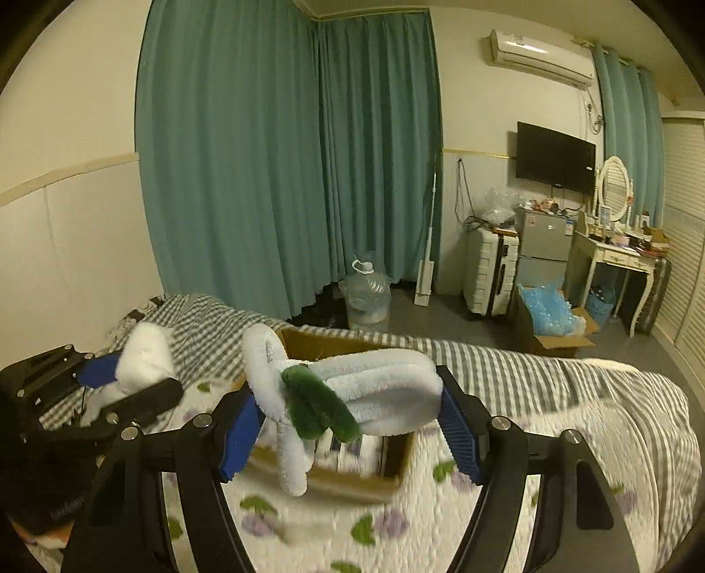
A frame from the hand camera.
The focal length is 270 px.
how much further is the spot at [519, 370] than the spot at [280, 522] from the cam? 0.176m.
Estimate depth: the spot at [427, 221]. 2.025m.
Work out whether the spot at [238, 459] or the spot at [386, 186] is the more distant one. The spot at [386, 186].
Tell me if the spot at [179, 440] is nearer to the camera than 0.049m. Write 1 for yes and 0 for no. 0
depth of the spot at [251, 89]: 1.016m.
